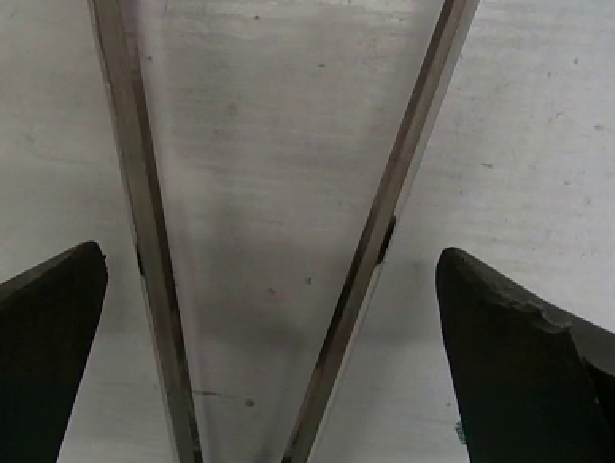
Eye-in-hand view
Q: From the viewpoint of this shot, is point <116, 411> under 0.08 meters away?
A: No.
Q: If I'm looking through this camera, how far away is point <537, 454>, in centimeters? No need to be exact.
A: 9 centimeters.
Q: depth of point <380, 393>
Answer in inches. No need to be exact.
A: 7 inches.
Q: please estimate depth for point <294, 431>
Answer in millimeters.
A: 184 millimeters.
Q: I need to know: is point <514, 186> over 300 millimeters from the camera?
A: No.
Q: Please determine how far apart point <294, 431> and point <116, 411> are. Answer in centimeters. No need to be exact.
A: 5 centimeters.
